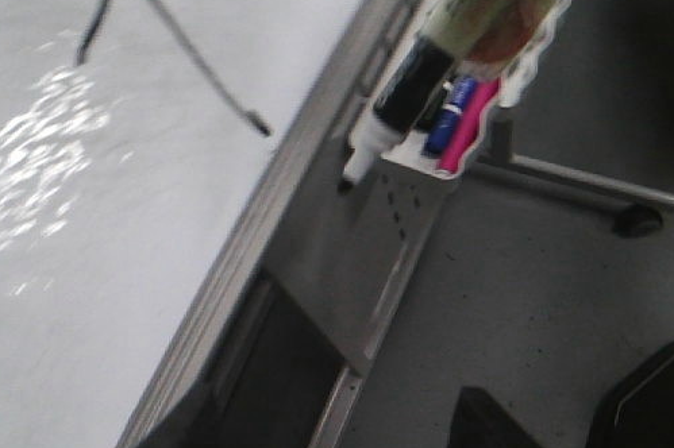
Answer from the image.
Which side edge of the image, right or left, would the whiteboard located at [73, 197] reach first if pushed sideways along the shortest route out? left
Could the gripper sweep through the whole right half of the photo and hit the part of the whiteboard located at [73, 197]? no
